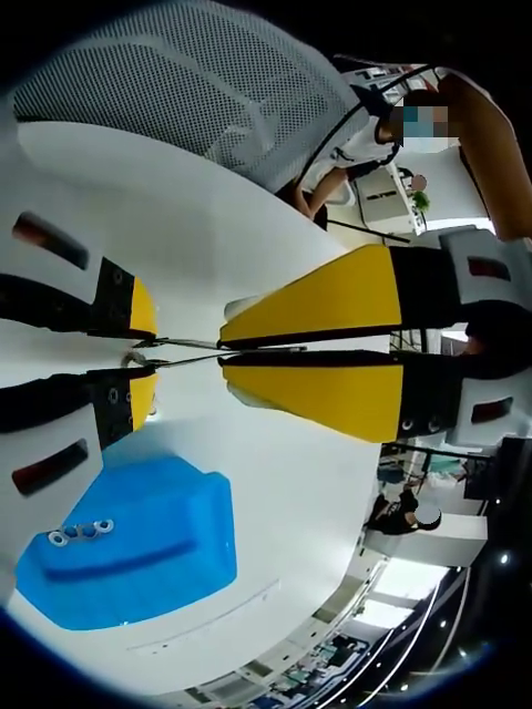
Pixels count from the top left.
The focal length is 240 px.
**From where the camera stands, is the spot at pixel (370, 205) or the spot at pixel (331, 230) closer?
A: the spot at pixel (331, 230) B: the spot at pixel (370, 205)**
A

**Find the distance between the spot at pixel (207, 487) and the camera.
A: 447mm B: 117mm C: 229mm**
B

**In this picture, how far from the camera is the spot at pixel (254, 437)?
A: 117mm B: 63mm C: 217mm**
C

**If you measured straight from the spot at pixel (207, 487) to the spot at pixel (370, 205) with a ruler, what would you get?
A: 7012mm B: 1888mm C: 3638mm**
C

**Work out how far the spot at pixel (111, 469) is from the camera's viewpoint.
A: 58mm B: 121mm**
B

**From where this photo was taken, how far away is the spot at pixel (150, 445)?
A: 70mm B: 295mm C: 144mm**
C

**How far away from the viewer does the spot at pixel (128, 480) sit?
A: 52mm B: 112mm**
B

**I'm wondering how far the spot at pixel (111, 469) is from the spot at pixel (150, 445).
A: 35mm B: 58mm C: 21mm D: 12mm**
A

